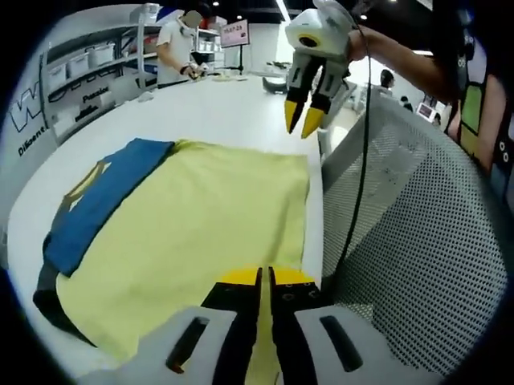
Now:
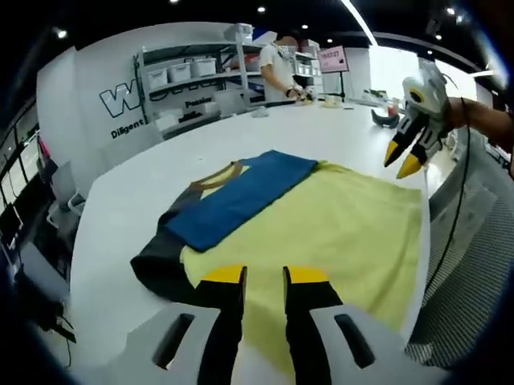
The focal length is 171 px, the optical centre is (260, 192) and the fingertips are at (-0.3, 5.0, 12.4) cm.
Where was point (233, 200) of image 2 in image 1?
[90, 209]
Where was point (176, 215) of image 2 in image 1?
[51, 239]
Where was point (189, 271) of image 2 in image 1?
[62, 301]
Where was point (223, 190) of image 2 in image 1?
[85, 198]
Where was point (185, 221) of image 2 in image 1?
[56, 245]
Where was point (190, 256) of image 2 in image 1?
[62, 284]
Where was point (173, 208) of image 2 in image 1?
[50, 231]
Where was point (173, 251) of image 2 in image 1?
[51, 281]
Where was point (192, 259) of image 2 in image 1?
[63, 287]
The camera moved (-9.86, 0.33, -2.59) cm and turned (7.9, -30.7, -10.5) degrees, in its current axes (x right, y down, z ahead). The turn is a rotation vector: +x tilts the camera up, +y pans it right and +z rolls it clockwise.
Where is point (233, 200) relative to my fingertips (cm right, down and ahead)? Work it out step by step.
Same point in image 1: (90, 209)
Lens distortion: too large to triangulate
Estimated depth: about 29.0 cm
Right of the camera: about -4.7 cm
Down from the camera: about 1.5 cm
From the fingertips = (right, down, depth) - fingertips = (-4.7, 1.5, 29.0) - (-0.3, 5.0, 12.4) = (-4.4, -3.5, 16.6) cm
If I closed now, would that point be between the fingertips? no
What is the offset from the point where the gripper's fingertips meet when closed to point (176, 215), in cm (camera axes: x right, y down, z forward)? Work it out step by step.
Same point in image 1: (51, 239)
Lens distortion: too large to triangulate
Estimated depth: about 25.7 cm
Right of the camera: about -14.0 cm
Down from the camera: about 3.9 cm
From the fingertips = (right, down, depth) - fingertips = (-14.0, 3.9, 25.7) - (-0.3, 5.0, 12.4) = (-13.7, -1.1, 13.3) cm
If I closed now, would that point be between the fingertips? no
